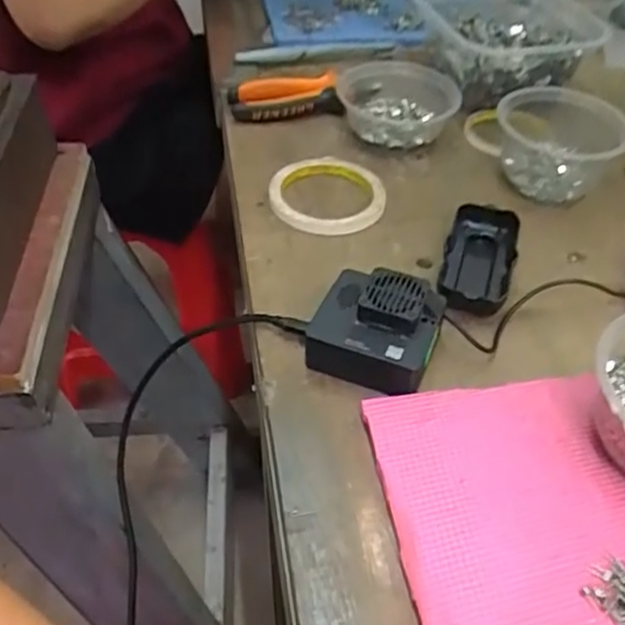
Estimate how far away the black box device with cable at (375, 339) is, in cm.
43.8
